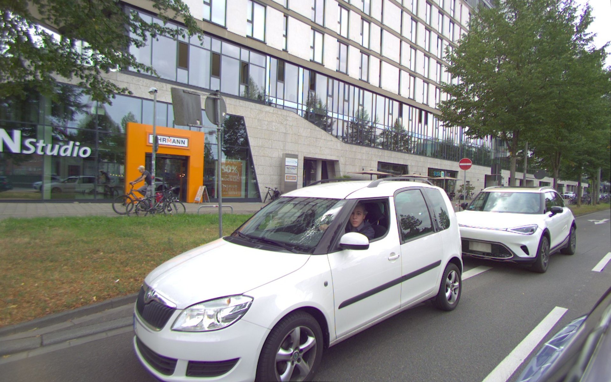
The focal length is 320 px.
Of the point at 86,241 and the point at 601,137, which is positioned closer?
the point at 86,241

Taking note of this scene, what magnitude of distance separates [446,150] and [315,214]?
40.5m

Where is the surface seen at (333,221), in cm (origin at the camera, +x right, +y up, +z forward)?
(43, -43, 420)

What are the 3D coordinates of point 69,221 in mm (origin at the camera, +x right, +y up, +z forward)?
(-6500, -928, 8843)

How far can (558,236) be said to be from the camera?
654cm

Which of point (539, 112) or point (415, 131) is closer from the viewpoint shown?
point (539, 112)

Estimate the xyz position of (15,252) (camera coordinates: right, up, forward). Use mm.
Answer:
(-5081, -1117, 5622)

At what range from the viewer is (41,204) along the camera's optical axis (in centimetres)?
1334

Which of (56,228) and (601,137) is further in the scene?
(601,137)

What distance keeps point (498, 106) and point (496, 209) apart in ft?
32.5

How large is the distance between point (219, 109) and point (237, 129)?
31.3 metres

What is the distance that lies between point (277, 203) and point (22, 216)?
10.6 meters

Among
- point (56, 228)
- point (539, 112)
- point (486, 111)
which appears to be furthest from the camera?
point (486, 111)

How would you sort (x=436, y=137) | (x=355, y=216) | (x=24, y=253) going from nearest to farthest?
(x=355, y=216) → (x=24, y=253) → (x=436, y=137)

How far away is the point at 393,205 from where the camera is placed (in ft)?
10.9

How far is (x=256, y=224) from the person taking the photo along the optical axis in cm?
375

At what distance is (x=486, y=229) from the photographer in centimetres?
609

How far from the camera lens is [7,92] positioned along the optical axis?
646 centimetres

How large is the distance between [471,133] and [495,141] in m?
44.5

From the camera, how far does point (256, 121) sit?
2134 centimetres

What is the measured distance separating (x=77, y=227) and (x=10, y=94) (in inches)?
125

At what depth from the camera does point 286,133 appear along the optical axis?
23.0 m

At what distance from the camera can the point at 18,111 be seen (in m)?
19.9
